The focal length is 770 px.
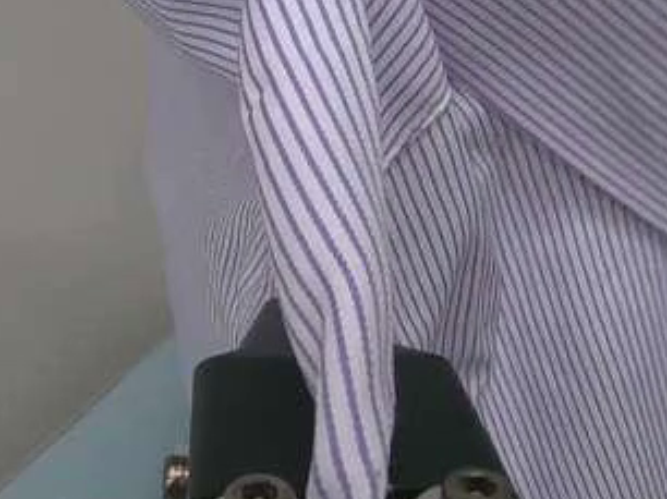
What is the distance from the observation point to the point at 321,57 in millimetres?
158

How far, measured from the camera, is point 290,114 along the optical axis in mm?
155

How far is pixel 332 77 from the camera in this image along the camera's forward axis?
0.157 meters

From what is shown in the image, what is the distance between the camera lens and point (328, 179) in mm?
152

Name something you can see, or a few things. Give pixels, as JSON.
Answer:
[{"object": "striped cloth", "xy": [347, 449]}]

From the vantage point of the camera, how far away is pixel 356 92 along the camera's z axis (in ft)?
0.519
